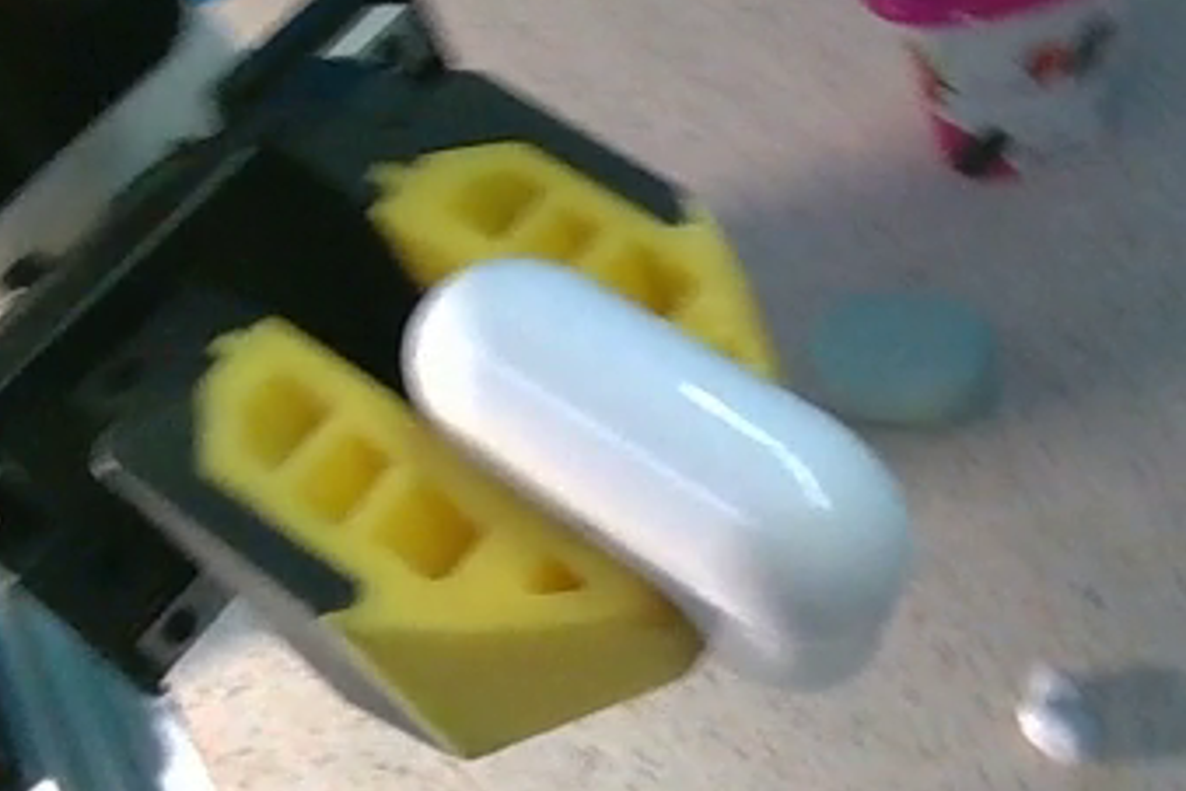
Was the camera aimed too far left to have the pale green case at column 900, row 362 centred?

Yes.

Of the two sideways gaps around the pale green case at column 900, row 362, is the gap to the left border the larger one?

Yes.

